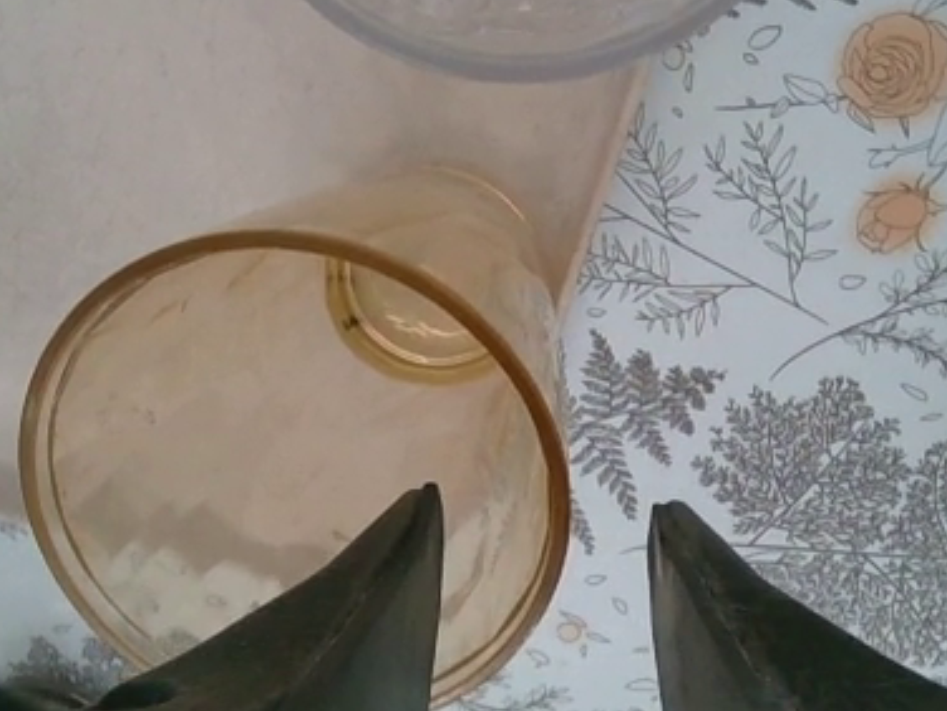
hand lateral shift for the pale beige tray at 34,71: Left by 138 mm
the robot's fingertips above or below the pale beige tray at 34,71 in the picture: Below
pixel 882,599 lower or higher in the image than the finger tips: Lower
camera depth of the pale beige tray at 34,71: 262 mm
